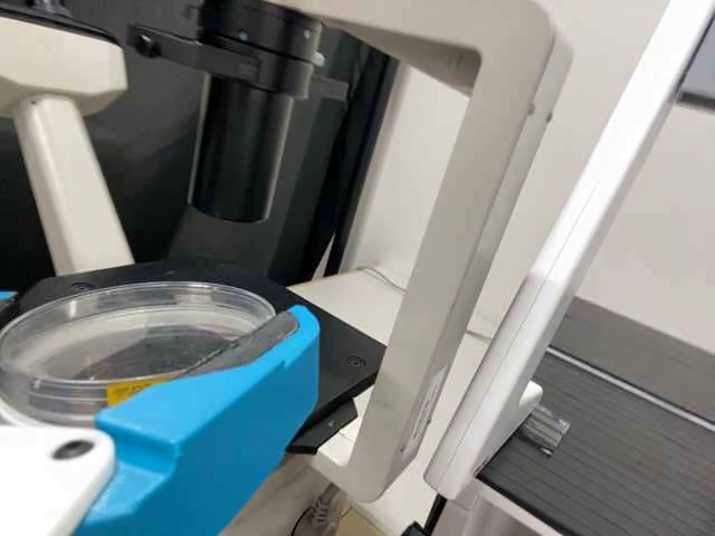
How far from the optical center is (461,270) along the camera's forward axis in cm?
21.4

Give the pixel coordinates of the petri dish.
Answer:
(113, 328)

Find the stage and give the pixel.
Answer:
[336,336]

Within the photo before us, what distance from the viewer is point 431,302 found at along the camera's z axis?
0.223 meters

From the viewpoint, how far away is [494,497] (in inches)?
11.15

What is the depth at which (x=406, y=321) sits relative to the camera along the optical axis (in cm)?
23.1

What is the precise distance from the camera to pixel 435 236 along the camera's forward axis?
21.8cm
